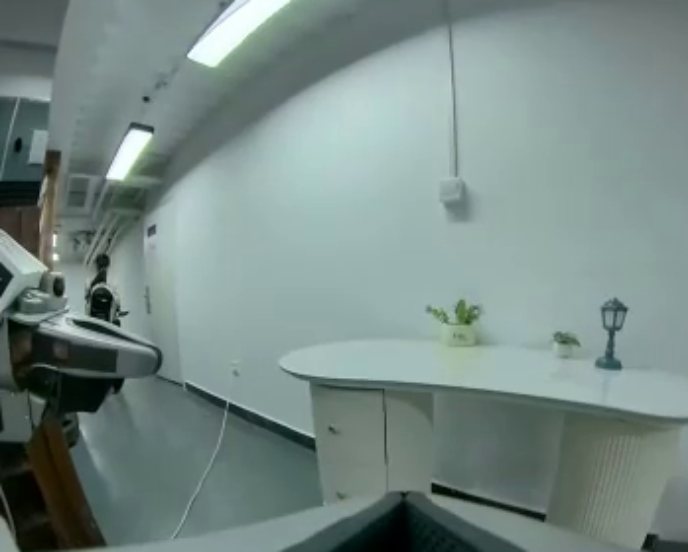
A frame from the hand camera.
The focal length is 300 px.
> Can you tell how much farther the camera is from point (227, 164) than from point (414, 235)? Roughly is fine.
Taking point (414, 235) as the reference, point (227, 164) is farther away by 1.1 metres.
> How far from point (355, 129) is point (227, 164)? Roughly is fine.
Point (227, 164) and point (355, 129) are 1.3 metres apart.
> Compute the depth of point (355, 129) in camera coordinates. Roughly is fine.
The depth of point (355, 129) is 1.5 metres.
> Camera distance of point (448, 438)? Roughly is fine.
Along the camera's viewing axis, point (448, 438) is 1.1 metres out.
